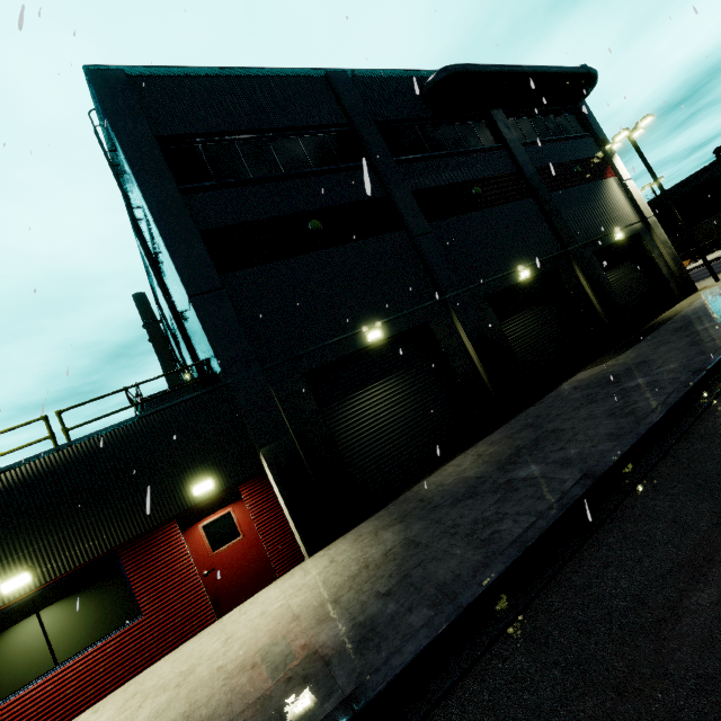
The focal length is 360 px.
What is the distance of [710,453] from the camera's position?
5.80 metres

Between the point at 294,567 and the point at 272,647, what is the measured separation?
311cm

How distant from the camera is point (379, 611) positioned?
547cm

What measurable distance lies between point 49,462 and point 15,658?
11.8ft

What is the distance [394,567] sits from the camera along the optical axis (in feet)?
21.4

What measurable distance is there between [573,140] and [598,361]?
13451mm

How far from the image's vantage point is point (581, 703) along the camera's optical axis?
10.5ft

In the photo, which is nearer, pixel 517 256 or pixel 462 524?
pixel 462 524

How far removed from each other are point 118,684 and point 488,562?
7823mm

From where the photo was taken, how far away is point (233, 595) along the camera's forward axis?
8445 mm

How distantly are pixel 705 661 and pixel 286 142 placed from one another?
1510 centimetres

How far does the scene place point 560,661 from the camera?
3656mm

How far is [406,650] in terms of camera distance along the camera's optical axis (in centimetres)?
439

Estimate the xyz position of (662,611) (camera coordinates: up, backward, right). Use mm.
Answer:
(-2542, -3656, 3068)

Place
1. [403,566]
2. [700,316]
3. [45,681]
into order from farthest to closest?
[700,316], [45,681], [403,566]

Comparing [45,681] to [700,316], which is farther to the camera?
[700,316]

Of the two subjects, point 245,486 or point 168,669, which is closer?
point 168,669

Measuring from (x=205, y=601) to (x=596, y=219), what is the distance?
900 inches

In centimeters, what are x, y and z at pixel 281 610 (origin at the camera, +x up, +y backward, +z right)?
(-486, -703, -155)

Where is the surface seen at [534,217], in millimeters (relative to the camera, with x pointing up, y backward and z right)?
(6609, -16719, 8072)

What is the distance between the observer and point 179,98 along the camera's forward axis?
450 inches

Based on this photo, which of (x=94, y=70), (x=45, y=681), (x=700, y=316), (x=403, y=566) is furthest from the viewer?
(x=700, y=316)

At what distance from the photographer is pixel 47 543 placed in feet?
24.3
